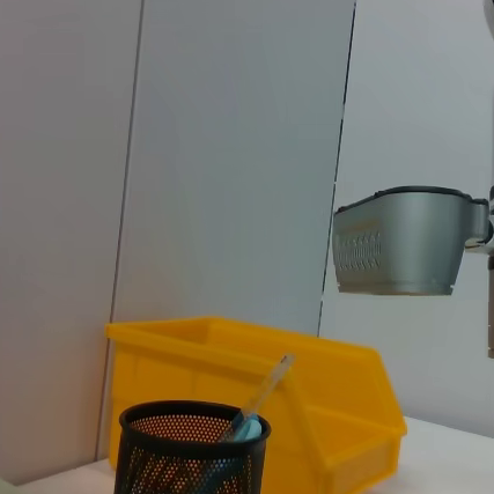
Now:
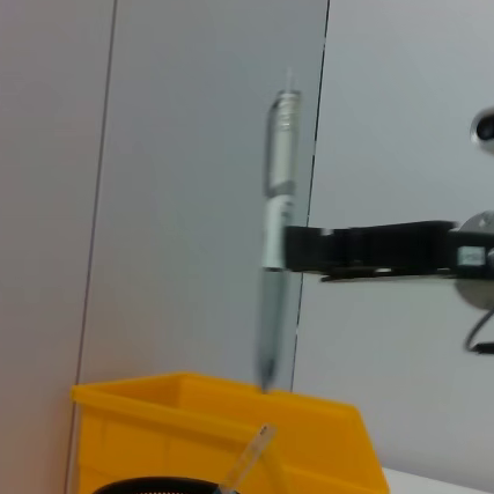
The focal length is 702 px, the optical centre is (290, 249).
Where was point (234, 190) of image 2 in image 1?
[262, 143]
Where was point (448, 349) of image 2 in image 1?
[472, 303]
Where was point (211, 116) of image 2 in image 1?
[240, 68]
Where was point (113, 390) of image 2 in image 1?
[145, 329]
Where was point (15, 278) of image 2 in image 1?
[53, 219]
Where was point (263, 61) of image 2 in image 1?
[293, 15]
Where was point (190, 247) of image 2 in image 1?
[219, 197]
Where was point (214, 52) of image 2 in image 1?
[244, 4]
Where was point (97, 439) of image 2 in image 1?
[130, 373]
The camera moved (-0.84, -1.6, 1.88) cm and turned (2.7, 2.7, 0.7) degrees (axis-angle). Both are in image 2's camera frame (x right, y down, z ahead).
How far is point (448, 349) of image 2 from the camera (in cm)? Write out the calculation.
In image 1: (472, 303)
Lens distortion: small
With the camera's turn undone = (472, 303) rotated by (-2.7, -2.7, -0.7) degrees = (439, 334)
Parallax in y = 334 − 349 = -15 px
Pixels from centre = 334 − 249 = 85 px
Depth = (focal length × move down − pixels from centre × move ahead) / parallax = (702 × (-1.6) − 85 × 1.88) / (-15) = (-1123.2 − 159.8) / (-15) = -1283 / (-15) = 85.5 cm
